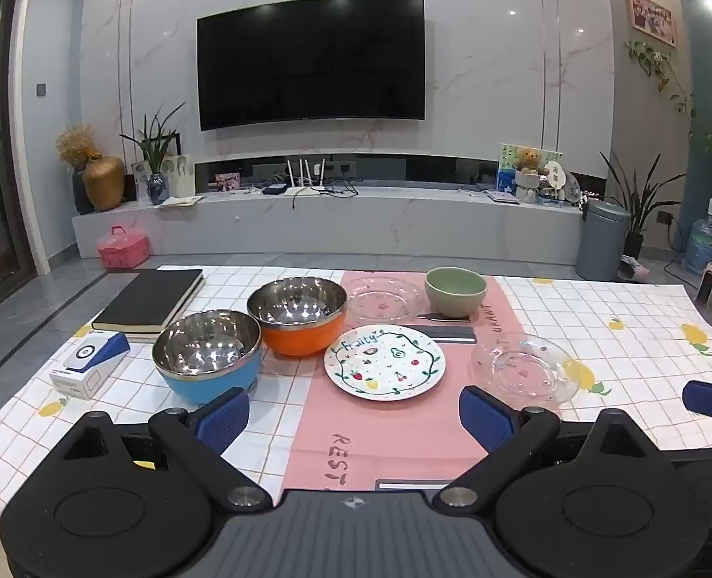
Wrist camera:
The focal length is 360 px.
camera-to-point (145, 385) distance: 1.3 feet
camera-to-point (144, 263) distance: 5.9 feet
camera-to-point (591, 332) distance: 1.6 feet
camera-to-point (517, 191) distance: 5.7 feet
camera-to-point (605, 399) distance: 1.2 feet
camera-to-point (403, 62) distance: 5.0 feet
